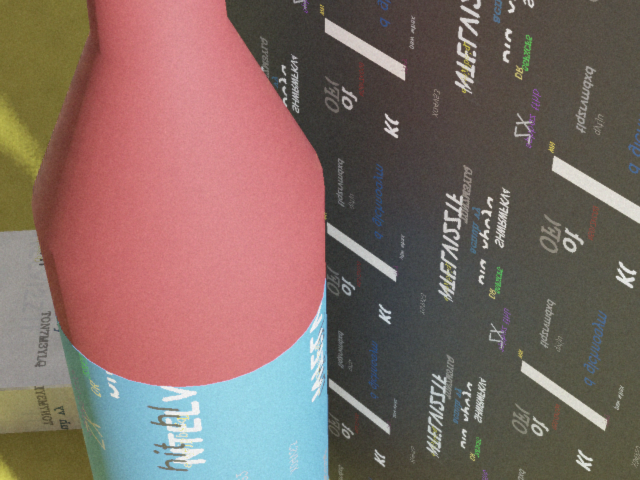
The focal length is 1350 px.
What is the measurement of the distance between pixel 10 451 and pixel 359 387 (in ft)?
0.501

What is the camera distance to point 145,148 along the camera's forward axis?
0.310 metres

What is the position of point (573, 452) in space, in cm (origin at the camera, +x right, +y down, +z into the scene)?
(7.1, 5.9, 37.6)

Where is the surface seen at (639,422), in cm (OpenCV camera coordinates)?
(8.2, 4.7, 34.6)

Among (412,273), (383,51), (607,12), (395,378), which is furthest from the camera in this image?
(395,378)

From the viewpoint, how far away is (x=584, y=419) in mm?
363

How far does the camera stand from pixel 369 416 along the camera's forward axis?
0.456m

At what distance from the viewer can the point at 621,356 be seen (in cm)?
33.7

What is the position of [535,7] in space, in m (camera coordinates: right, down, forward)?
(0.047, -0.051, 0.294)

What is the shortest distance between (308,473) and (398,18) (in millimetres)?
150

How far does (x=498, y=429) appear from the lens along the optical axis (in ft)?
1.307

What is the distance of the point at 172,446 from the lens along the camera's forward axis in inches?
14.55

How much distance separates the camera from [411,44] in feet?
1.091

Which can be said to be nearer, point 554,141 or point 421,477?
point 554,141

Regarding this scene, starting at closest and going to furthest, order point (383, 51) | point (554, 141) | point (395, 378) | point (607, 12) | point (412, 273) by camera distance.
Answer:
point (607, 12), point (554, 141), point (383, 51), point (412, 273), point (395, 378)

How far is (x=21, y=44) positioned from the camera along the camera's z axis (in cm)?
69.5

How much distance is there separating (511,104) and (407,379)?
0.132 metres

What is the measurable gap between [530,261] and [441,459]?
4.44 inches

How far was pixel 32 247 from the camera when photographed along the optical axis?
555 millimetres

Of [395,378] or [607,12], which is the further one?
[395,378]

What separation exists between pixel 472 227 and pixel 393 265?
0.146 feet

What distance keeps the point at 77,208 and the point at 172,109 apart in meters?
0.037

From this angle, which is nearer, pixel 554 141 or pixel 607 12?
pixel 607 12
